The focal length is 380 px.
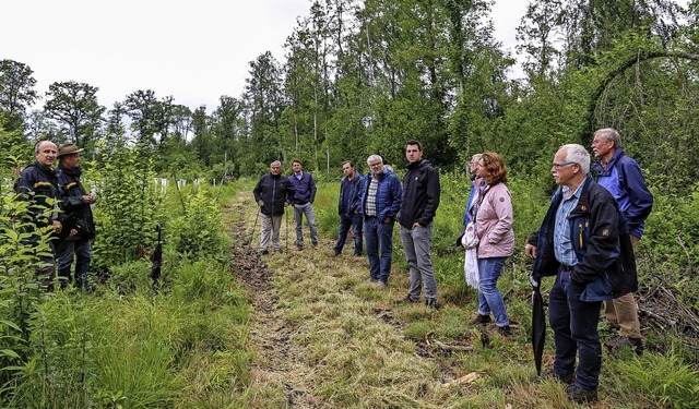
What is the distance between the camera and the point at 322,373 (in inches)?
136

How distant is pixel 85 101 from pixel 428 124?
44.3 m

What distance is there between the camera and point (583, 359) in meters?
2.76

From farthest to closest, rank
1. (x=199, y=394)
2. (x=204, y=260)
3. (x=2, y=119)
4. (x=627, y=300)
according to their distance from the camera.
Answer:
(x=204, y=260) → (x=2, y=119) → (x=627, y=300) → (x=199, y=394)

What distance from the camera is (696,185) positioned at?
5344mm

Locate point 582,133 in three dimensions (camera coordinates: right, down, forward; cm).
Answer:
(431, -131, 704)

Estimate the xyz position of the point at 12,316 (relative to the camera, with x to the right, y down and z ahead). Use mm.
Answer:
(-2072, 692, 2342)

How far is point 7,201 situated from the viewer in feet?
8.07

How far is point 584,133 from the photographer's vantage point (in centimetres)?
702

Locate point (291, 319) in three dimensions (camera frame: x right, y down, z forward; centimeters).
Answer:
(-72, 142, 471)

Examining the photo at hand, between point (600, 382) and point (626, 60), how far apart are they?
515cm

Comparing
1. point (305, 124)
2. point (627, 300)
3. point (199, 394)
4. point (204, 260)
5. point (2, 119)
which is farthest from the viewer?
point (305, 124)

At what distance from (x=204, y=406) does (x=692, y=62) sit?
24.6 ft

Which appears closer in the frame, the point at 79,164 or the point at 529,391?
the point at 529,391

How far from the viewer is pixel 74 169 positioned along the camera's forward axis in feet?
16.1

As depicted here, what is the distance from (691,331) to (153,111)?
56896 millimetres

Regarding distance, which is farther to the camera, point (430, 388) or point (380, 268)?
point (380, 268)

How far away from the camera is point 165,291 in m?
4.86

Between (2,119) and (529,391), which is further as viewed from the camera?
(2,119)

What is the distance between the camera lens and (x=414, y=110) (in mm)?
18844

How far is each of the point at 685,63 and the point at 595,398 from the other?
5363mm

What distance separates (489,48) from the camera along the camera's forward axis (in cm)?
1551

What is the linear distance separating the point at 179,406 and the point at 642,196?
4.15m
